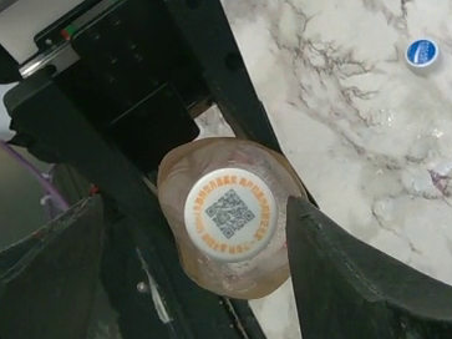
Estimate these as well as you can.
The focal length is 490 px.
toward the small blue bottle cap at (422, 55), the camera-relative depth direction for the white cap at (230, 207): farther
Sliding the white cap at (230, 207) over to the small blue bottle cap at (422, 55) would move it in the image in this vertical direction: up.
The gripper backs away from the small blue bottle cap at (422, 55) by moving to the left.
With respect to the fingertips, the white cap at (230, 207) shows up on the right side of the frame.
